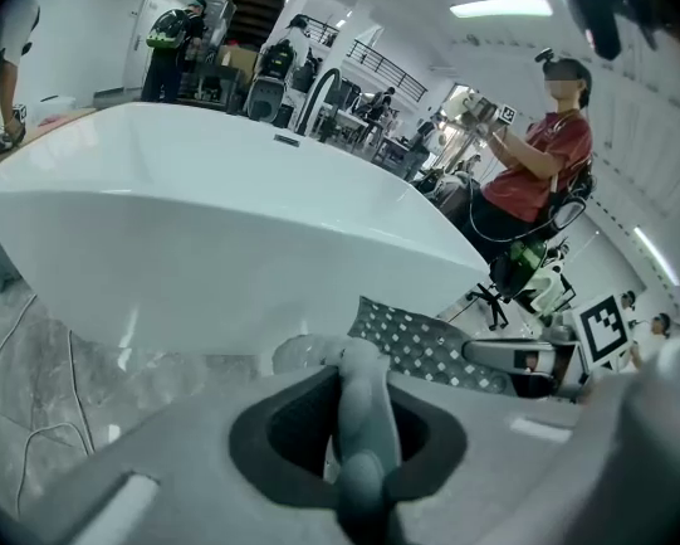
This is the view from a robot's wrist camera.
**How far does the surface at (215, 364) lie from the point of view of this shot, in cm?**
49.3 centimetres

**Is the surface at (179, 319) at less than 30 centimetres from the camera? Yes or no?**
no

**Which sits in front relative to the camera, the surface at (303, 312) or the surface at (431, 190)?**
the surface at (303, 312)

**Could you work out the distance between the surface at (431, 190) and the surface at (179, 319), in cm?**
216.3 centimetres

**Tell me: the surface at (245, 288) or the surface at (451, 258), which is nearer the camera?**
the surface at (245, 288)

